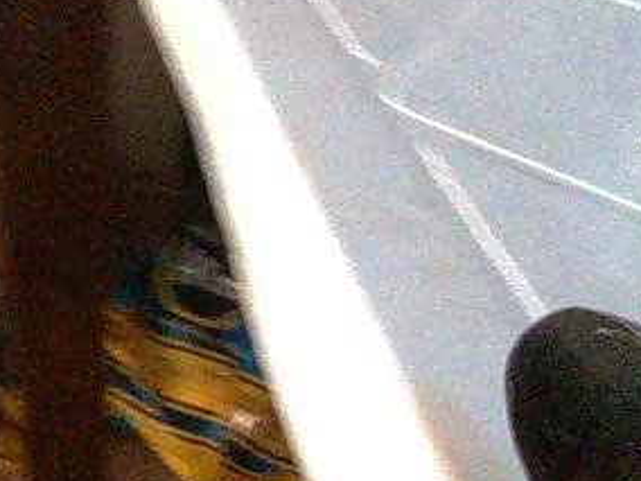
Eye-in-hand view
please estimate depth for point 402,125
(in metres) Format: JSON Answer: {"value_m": 0.215}
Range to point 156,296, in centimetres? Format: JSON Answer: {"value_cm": 84.5}
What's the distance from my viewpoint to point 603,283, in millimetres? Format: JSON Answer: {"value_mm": 179}
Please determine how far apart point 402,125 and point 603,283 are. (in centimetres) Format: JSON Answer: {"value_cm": 6.0}
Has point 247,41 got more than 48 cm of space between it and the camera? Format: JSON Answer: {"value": false}
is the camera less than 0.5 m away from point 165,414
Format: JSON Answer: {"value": false}
